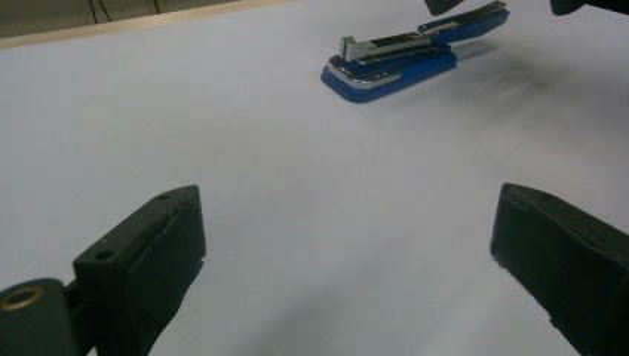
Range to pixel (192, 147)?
around 21.7 centimetres

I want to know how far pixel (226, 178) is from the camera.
around 19.8 centimetres

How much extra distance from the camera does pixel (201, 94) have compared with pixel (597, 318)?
around 19.7 centimetres

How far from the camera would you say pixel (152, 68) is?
around 28.7 centimetres

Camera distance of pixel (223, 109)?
around 24.9 centimetres

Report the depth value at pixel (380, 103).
around 26.4 centimetres

